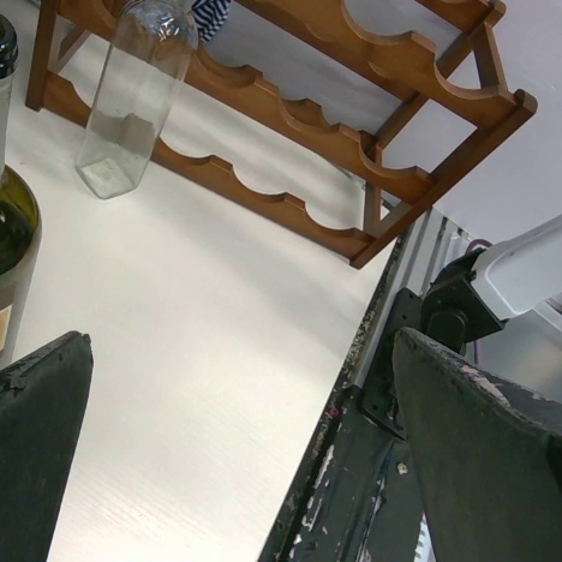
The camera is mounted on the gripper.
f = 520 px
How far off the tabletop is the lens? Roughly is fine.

416 mm.

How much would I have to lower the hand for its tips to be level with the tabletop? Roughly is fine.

296 mm.

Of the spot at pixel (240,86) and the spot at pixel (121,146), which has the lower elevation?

The spot at pixel (121,146).

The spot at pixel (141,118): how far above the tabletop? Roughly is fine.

107 mm.

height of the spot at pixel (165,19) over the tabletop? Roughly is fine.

197 mm.

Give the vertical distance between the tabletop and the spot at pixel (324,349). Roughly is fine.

0 mm.

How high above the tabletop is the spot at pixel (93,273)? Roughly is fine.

0 mm.

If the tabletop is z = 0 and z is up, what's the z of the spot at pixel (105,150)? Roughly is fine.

59 mm.

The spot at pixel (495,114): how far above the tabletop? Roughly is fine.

255 mm.

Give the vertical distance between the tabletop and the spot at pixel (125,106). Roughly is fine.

114 mm.

